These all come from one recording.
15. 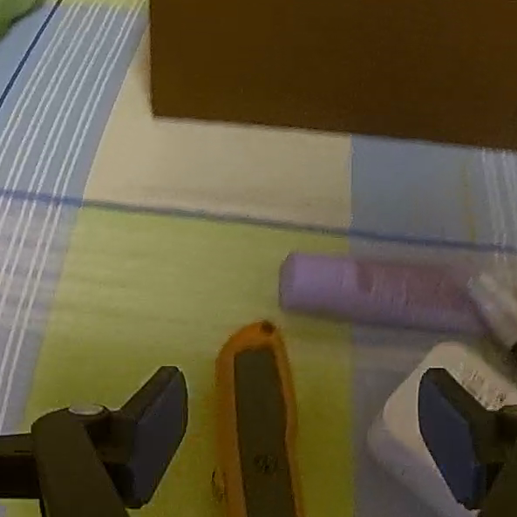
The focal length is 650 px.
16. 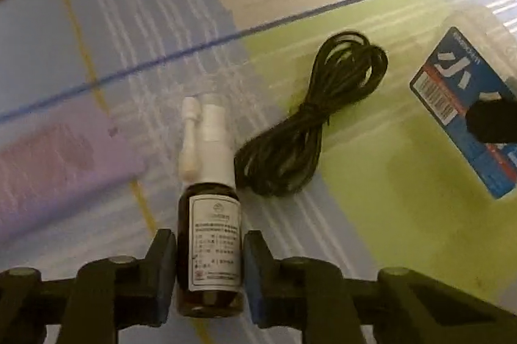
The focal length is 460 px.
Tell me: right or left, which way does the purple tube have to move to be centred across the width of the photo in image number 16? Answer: right
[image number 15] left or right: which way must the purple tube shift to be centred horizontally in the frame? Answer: left
